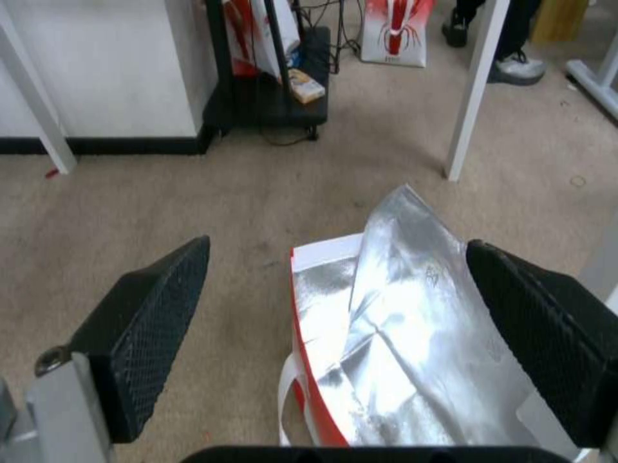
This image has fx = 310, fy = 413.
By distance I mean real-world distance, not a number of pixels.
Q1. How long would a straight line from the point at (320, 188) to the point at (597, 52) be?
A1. approx. 149.3 centimeters

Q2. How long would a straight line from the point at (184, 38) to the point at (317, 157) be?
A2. approx. 46.8 centimeters

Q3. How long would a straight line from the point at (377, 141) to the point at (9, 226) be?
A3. approx. 108.9 centimeters

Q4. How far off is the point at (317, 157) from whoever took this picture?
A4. approx. 99.9 centimeters

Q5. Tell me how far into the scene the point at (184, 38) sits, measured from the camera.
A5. approx. 89.4 centimeters

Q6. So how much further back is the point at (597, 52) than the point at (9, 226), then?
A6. approx. 58.5 centimeters

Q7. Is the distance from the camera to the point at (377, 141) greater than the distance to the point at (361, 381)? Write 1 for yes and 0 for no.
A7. 1

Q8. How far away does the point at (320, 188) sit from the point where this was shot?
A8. approx. 90.8 centimeters

